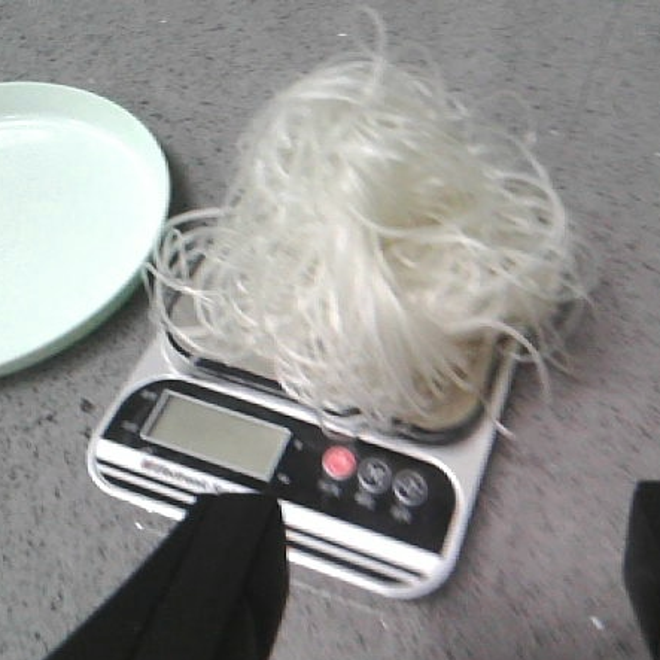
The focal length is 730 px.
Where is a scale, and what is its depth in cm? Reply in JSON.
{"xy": [376, 502], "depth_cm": 27.6}
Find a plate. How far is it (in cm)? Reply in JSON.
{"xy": [67, 172], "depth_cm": 38.1}
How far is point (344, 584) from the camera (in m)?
0.281
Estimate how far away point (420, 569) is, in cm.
26.4
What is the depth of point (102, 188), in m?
0.375
